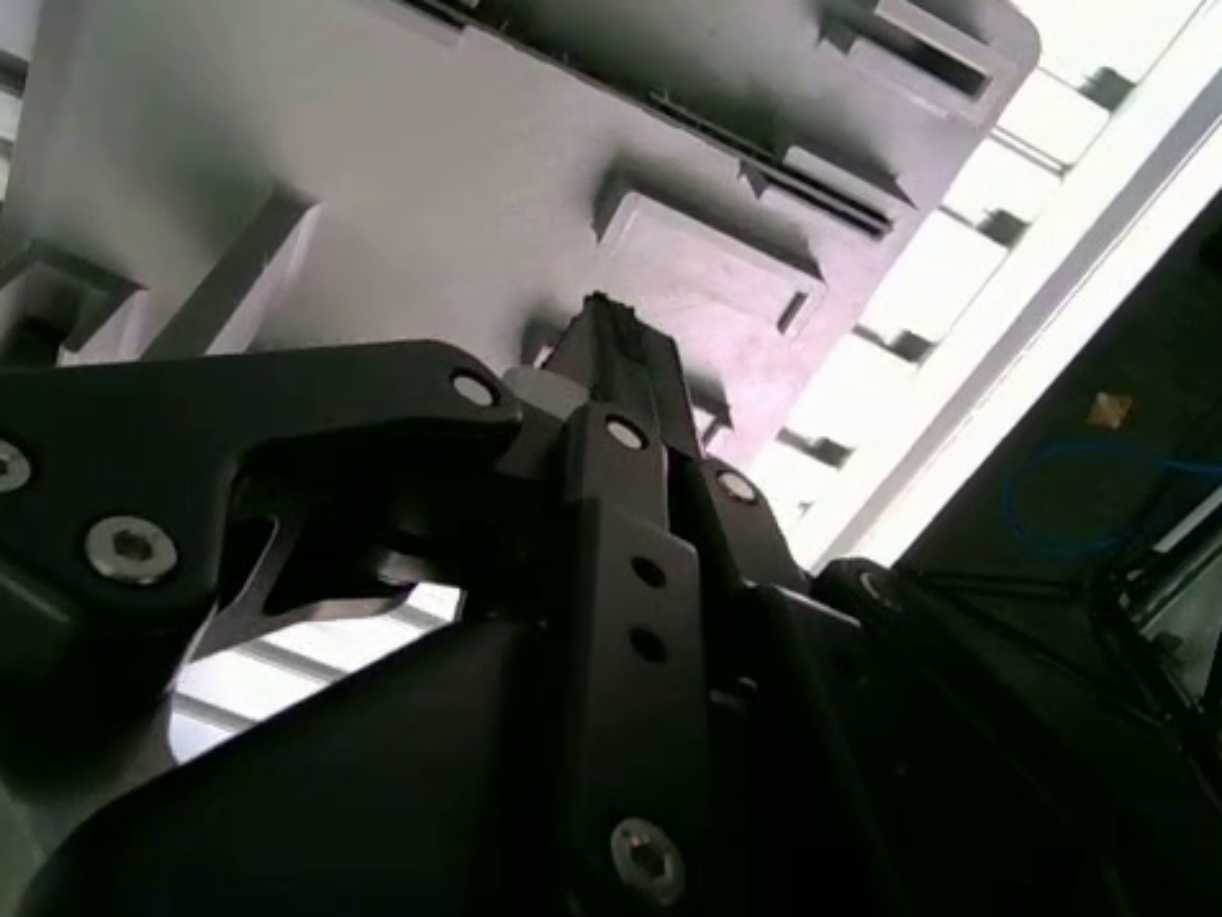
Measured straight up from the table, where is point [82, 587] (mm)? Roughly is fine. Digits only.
203
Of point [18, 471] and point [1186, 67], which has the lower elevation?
point [1186, 67]
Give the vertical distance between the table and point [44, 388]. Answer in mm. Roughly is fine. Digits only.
183
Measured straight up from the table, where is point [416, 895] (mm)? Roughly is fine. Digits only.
218
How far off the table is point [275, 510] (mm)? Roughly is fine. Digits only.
176
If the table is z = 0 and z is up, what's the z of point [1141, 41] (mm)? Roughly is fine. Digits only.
0
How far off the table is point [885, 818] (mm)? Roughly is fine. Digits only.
205
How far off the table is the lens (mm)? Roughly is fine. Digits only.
257
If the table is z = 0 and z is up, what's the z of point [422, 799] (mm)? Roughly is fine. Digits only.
210
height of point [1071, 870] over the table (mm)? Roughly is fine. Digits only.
199
